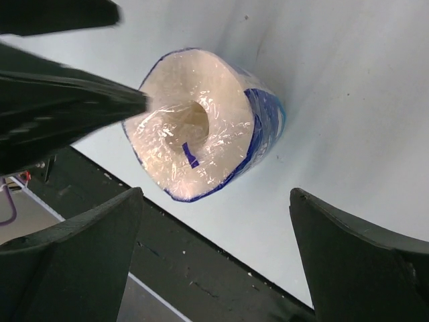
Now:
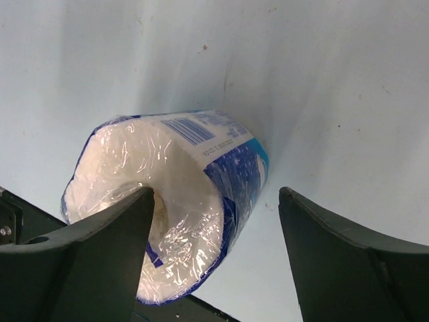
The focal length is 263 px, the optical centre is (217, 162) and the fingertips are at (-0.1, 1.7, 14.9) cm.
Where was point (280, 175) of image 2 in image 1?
[293, 132]
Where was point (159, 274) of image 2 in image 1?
[194, 173]
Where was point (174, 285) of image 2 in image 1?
[205, 183]
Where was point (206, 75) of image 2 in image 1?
[243, 41]
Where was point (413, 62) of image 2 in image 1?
[416, 47]
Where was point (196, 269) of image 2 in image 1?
[224, 169]
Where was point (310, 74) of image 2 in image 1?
[330, 49]
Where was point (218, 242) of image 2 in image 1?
[246, 149]
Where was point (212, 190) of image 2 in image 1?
[248, 107]
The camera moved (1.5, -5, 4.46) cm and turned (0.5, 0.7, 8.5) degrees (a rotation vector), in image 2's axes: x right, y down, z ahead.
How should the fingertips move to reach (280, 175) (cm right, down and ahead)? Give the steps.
In image 1: (293, 132)
Lens distortion: small
Without the rotation = (293, 132) rotated by (-0.5, -0.7, -8.5) degrees = (284, 124)
Shift in y = 124 - 175 = -51 px
Pixels from centre = 124 - 162 = -38 px
Depth = (focal length * move down - pixels from centre * move ahead) / shift = (263 * (-5) - (-38) * 4.46) / (-51) = (-1315 - (-169.48)) / (-51) = -1145.52 / (-51) = 22.5 cm
Right of the camera = (x - centre x) * depth / focal length = (280 - 217) * 22.5 / 263 = 5.4 cm
Down from the camera = (y - centre y) * depth / focal length = (175 - 162) * 22.5 / 263 = 1.1 cm
From the fingertips = (right, down, depth) - fingertips = (5.4, 1.1, 22.5) - (-0.1, 1.7, 14.9) = (5.5, -0.6, 7.6) cm
Is that point where the fingertips would close? no
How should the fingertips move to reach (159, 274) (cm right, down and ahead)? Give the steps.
In image 1: (194, 173)
Lens distortion: small
Without the rotation = (194, 173) rotated by (-0.5, -0.7, -8.5) degrees = (193, 179)
Shift in y = 179 - 274 = -95 px
Pixels from centre = 179 - 162 = 17 px
Depth = (focal length * move down - pixels from centre * move ahead) / shift = (263 * (-5) - 17 * 4.46) / (-95) = (-1315 - 75.82) / (-95) = -1390.82 / (-95) = 14.6 cm
Right of the camera = (x - centre x) * depth / focal length = (159 - 217) * 14.6 / 263 = -3.2 cm
Down from the camera = (y - centre y) * depth / focal length = (274 - 162) * 14.6 / 263 = 6.2 cm
From the fingertips = (right, down, depth) - fingertips = (-3.2, 6.2, 14.6) - (-0.1, 1.7, 14.9) = (-3.1, 4.5, -0.3) cm
Is that point where the fingertips would close? no
